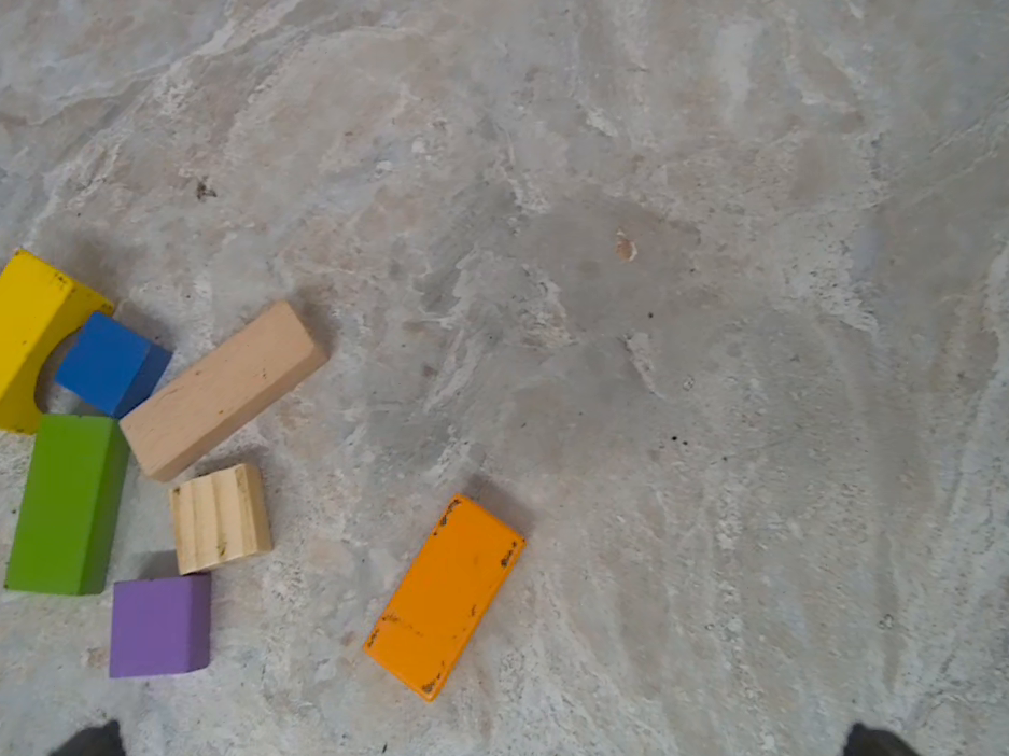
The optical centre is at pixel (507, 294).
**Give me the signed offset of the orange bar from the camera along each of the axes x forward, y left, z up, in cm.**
(24.0, 1.5, -7.9)

